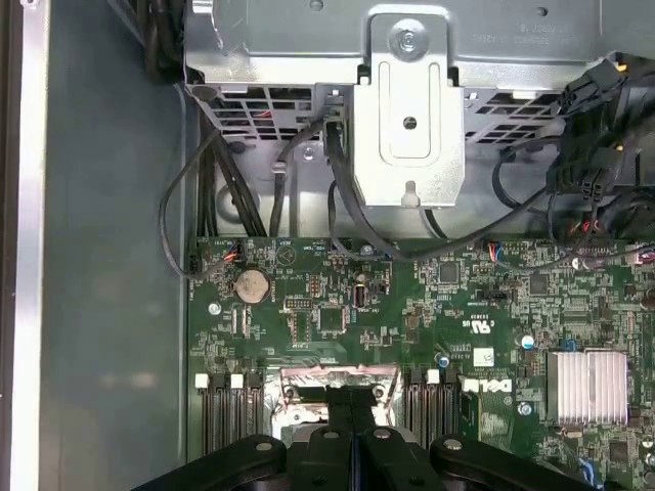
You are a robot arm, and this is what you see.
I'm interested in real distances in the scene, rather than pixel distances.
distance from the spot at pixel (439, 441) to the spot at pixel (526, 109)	174 mm.
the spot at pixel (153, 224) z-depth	201 mm.
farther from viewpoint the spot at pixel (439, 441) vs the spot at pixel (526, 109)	The spot at pixel (526, 109).
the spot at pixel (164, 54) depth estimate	182 mm.
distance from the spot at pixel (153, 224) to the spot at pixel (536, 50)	198 mm.
